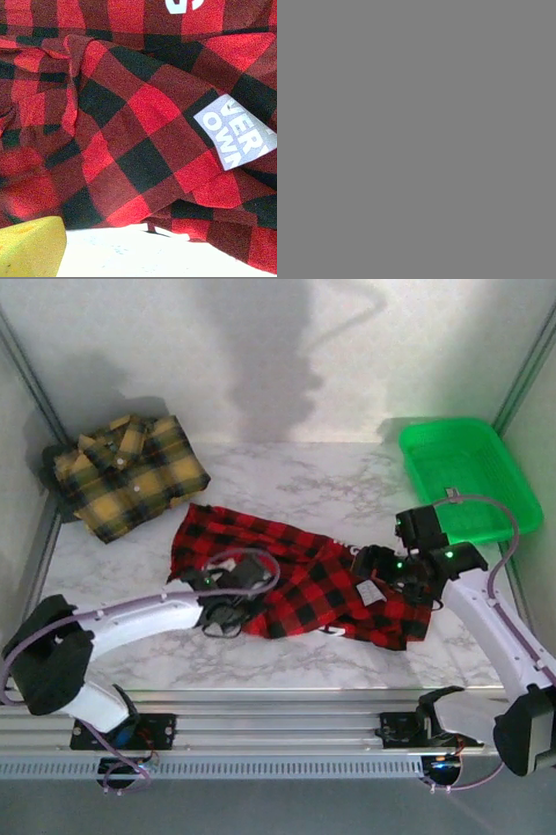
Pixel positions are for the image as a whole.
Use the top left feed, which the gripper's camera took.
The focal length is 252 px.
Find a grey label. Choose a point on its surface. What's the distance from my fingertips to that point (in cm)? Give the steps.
Where the fingertips would meet: at (178, 230), depth ≈ 9.3 cm
Grey label: at (241, 132), depth ≈ 19.9 cm
Ahead = object depth - fingertip depth = 19.9 - 9.3 = 10.6 cm
Right of the fingertips ≈ 5.0 cm
Down from the fingertips ≈ -3.7 cm
Total distance = √(ahead² + right² + down²) = √(10.6² + 5.0² + (-3.7)²) = 12.3 cm
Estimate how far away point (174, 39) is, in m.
0.219
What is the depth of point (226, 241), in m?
0.213
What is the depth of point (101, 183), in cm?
24.5
